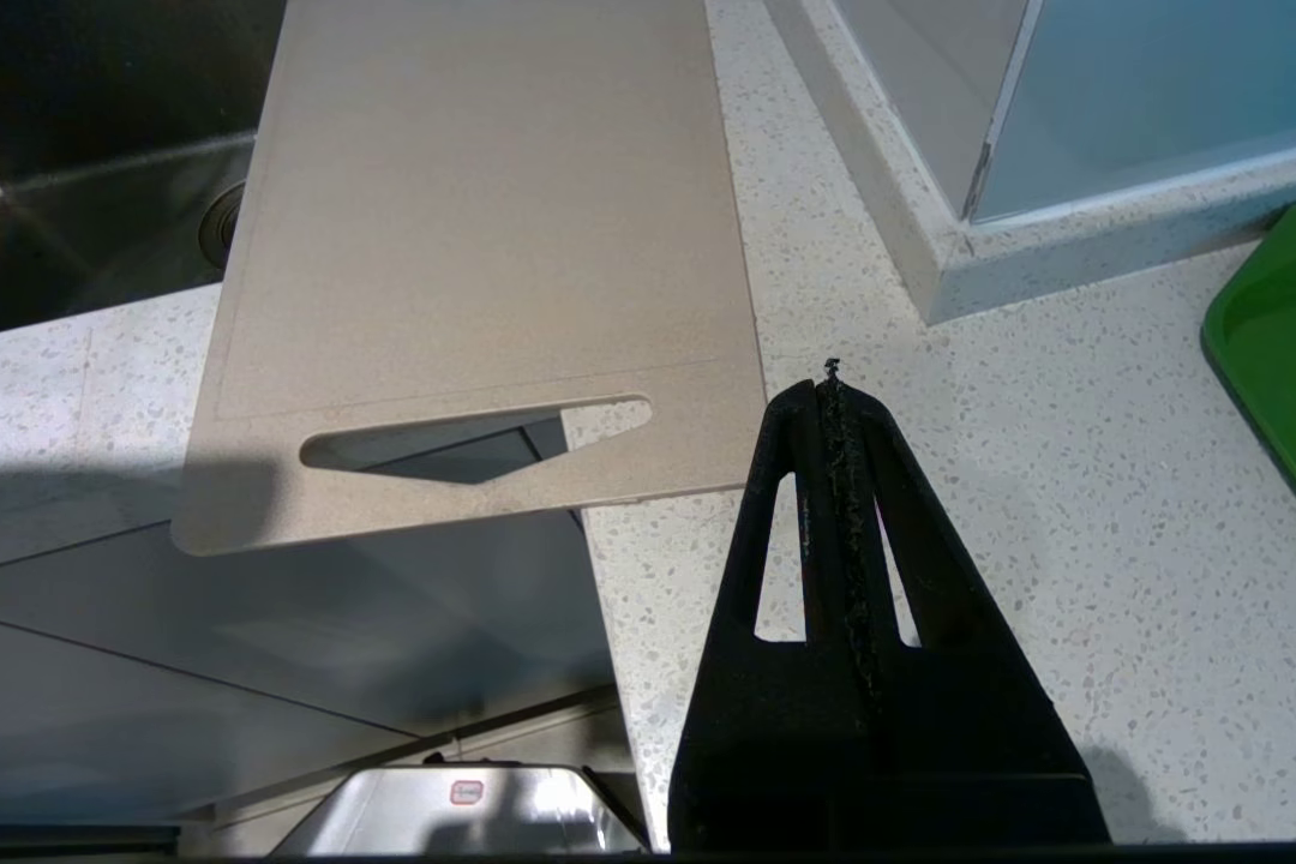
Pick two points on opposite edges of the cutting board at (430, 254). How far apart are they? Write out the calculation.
True span ≈ 25.4 cm
Edges: (225, 280), (736, 216)
Span in the image = √((736 - 225)² + (280 - 216)²) = 515 px
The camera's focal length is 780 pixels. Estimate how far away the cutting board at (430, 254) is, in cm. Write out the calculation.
Distance = focal length × true span / span in the image = 780 × 25.4 / 515 = 38.5 cm
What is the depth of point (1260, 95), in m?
0.303
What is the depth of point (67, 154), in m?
0.719
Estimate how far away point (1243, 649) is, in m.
0.290
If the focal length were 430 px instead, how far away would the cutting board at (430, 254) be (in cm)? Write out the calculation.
Distance = focal length × true span / span in the image = 430 × 25.4 / 515 = 21.2 cm
